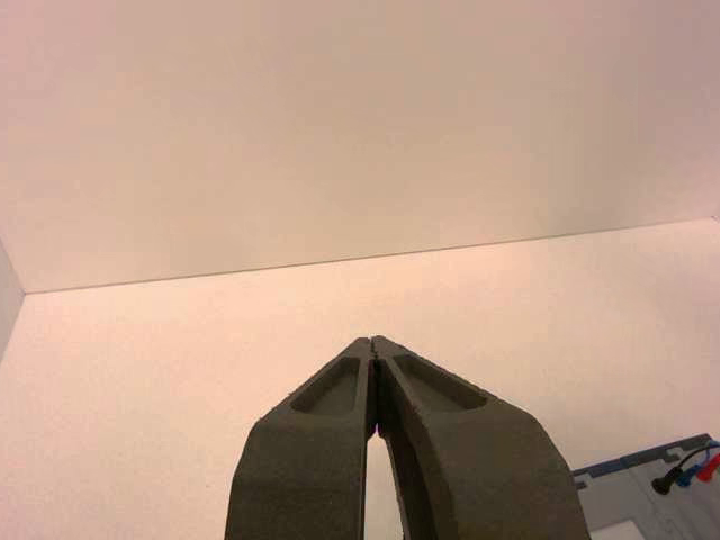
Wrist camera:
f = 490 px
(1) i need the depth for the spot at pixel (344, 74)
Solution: 54.6 centimetres.
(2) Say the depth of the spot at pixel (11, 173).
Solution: 52.3 centimetres.
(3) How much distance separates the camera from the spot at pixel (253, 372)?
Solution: 57.5 centimetres.
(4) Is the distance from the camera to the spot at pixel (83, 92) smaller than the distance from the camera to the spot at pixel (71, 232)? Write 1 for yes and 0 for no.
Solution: 1
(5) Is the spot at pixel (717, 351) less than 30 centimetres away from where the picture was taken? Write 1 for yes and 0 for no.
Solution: 0
